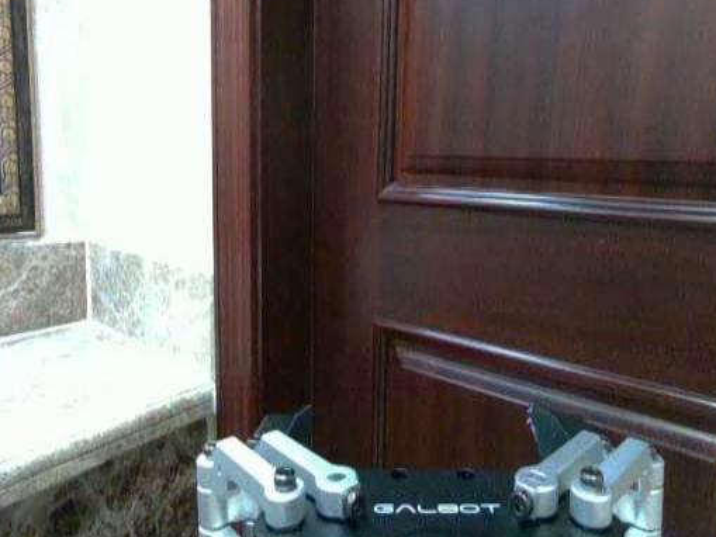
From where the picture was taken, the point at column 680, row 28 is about 40.3 centimeters away.
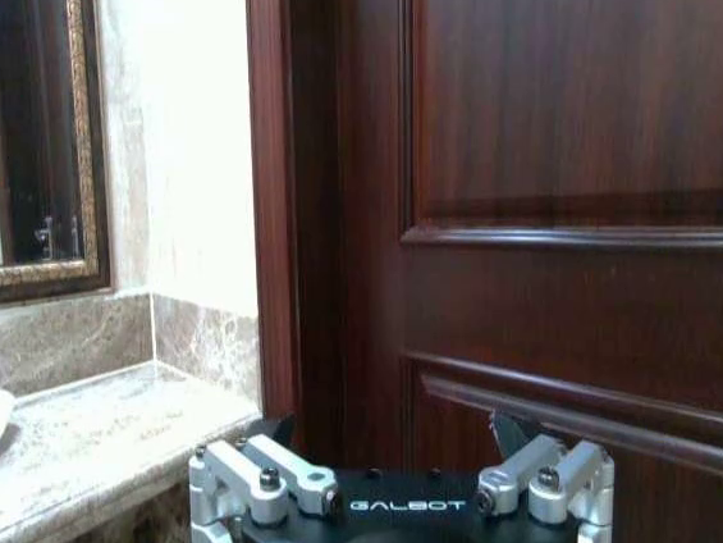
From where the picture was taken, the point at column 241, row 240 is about 71.5 centimeters away.
